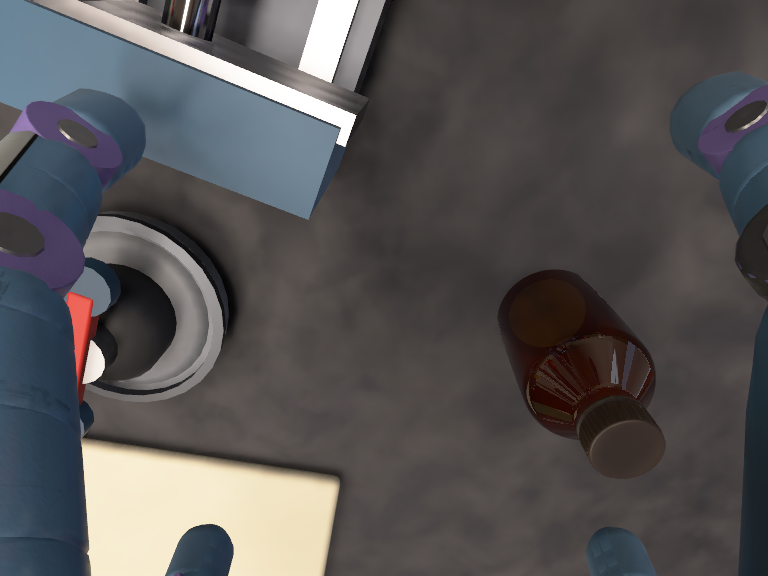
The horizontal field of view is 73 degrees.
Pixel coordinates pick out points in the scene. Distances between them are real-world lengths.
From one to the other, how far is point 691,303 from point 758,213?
11.24 inches

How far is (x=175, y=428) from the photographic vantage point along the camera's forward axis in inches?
15.08

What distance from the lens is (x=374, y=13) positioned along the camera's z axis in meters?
0.223

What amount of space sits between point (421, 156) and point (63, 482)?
0.267 meters

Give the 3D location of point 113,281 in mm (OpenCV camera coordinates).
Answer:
(-133, -3, 256)

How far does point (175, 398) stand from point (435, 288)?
202mm

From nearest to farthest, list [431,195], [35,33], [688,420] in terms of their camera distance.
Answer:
1. [35,33]
2. [431,195]
3. [688,420]

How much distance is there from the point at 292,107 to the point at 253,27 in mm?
94

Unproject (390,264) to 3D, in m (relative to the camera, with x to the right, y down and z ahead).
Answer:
(0.004, -0.015, 0.328)

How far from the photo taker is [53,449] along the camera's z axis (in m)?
0.060

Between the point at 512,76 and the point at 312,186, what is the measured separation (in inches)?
6.77

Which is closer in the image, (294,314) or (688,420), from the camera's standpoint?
(294,314)

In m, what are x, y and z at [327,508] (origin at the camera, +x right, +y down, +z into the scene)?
(-0.043, 0.166, 0.394)

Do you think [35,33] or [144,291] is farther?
[144,291]

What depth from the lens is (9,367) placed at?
62 mm

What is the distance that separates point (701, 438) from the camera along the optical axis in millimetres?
374

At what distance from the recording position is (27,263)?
7.6cm

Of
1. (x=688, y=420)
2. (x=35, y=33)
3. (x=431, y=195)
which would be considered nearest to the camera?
(x=35, y=33)

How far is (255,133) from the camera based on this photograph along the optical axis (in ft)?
0.515

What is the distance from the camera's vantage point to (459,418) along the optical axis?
1.222 ft

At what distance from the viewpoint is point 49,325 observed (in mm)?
71

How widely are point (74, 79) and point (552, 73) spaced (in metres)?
0.229
